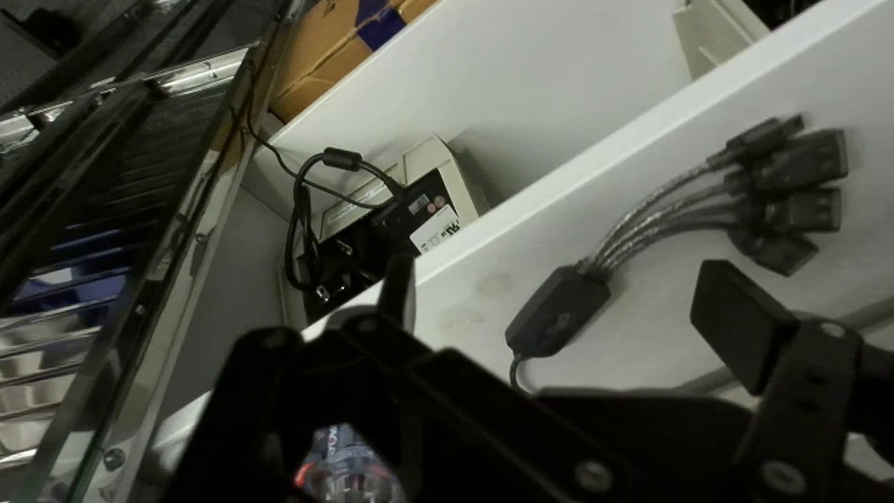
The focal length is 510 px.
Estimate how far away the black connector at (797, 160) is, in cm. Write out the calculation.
True size: about 1.8 cm
Edges: (792, 140), (805, 186)
Apparent size = sqrt((805 - 792)^2 + (186 - 140)^2) = 48 px
Distance from the camera = focal length * true size / apparent size = 510 * 1.8 / 48 = 19.1 cm
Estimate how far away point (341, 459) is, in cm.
24.8
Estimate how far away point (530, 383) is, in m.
0.28
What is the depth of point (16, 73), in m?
1.13
